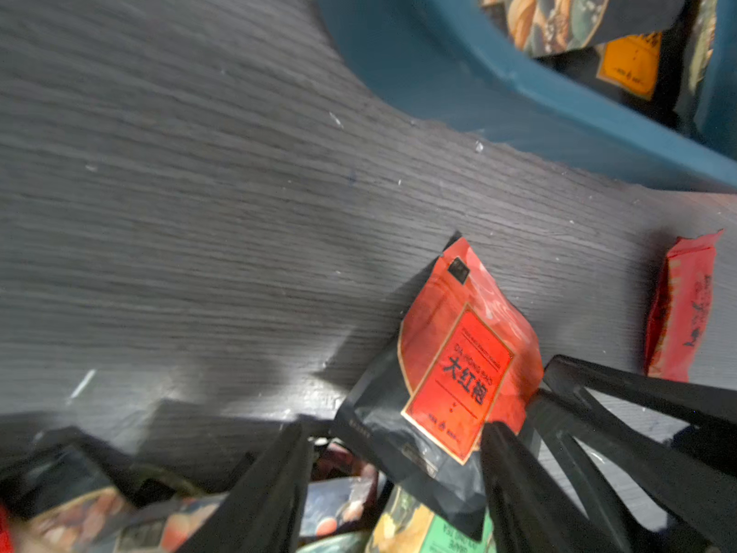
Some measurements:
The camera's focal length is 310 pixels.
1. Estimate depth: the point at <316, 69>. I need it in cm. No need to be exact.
10
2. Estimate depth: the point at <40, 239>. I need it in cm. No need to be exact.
8
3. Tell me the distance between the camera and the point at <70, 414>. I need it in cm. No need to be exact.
9
